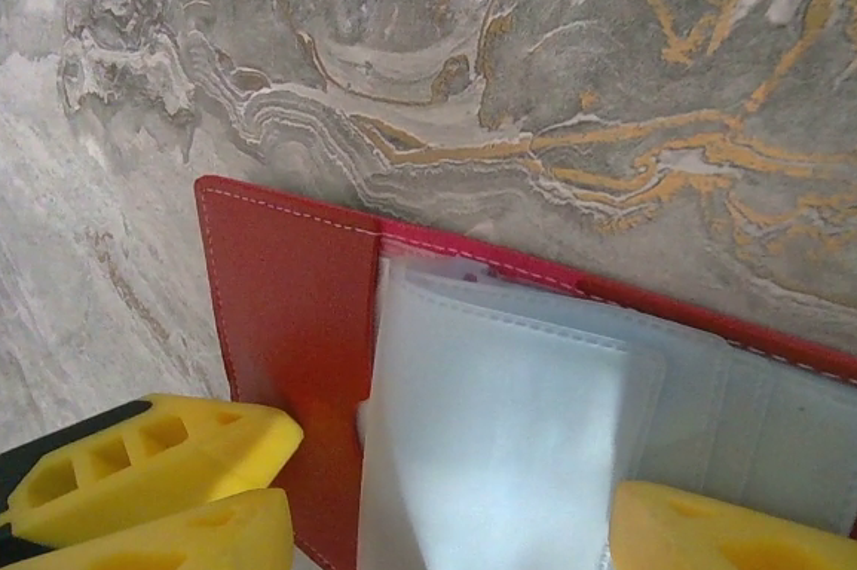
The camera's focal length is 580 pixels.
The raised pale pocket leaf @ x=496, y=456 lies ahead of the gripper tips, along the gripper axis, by 1 centimetre.
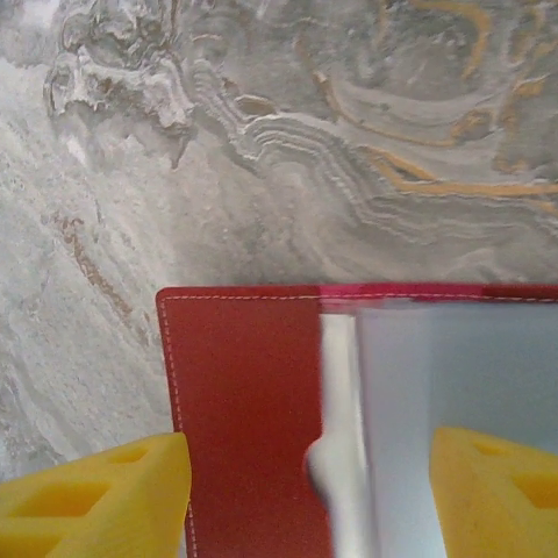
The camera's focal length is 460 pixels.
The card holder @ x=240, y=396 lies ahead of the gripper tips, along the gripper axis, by 4 centimetres.
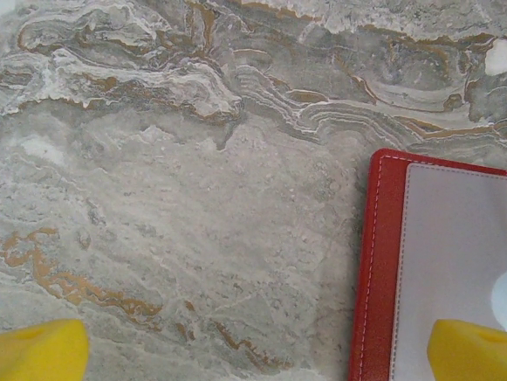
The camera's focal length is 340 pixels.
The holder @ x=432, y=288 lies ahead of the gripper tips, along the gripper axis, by 4 centimetres.
